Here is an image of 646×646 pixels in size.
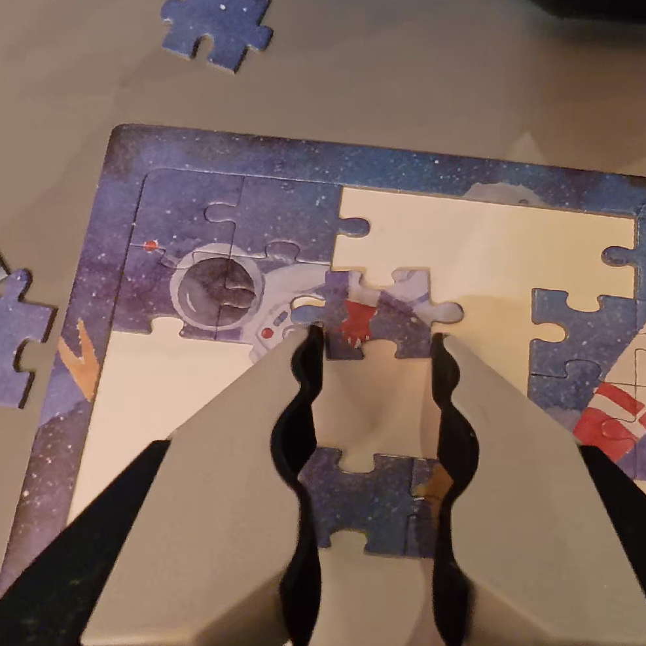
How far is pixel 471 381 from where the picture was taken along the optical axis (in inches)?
4.27

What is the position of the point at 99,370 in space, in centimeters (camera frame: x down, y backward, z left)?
(1.7, -16.4, 6.4)

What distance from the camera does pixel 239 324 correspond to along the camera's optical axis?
0.540 feet

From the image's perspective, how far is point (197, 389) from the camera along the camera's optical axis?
15.9 centimetres

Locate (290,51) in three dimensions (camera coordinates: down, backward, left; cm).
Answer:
(-8.9, -19.7, 0.9)

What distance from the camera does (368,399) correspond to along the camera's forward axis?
15.2 cm

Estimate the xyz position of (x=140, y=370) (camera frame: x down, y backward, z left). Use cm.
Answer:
(1.6, -16.3, 5.2)

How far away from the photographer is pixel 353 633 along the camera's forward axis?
0.130 m

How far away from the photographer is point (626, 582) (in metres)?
0.062

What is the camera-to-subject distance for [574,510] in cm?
7.4

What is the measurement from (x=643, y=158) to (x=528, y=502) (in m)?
0.144

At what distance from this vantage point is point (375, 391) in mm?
153

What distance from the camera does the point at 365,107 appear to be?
0.187 metres
